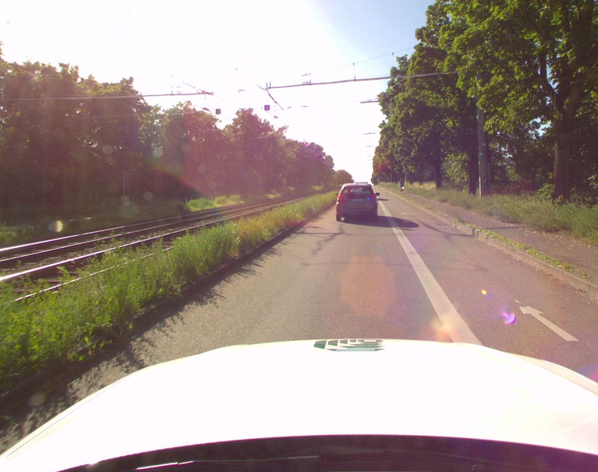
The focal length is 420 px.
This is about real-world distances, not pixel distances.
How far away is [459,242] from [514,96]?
8.18m

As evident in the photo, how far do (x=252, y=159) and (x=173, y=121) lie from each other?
16.5 meters

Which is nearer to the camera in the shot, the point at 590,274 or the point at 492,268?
the point at 590,274

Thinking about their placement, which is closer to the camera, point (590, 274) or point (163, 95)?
point (590, 274)

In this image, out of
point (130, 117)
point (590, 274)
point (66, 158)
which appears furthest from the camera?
point (130, 117)

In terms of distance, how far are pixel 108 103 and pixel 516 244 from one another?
30.5 m

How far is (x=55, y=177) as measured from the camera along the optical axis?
34502 mm

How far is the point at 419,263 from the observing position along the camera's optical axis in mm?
7833

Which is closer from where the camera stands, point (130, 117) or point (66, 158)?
point (66, 158)

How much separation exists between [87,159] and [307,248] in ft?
117

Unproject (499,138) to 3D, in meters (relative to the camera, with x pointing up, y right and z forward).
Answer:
(7.78, 16.49, 32.23)

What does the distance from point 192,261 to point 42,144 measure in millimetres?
32193

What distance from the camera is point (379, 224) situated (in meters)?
15.4

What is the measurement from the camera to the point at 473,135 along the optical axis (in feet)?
76.9

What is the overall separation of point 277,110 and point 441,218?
11.3 metres

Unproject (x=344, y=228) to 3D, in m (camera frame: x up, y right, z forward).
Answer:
(0.26, 1.60, 14.18)

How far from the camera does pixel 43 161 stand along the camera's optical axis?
35196 millimetres

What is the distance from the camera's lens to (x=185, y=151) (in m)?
53.6

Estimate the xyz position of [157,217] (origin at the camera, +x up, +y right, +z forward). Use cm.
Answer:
(94, -667, 2126)

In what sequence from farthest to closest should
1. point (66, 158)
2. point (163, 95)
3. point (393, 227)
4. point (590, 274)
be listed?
point (66, 158), point (163, 95), point (393, 227), point (590, 274)

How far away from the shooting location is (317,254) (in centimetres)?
916

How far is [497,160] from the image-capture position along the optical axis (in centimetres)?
4064

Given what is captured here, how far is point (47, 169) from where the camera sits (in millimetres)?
33920
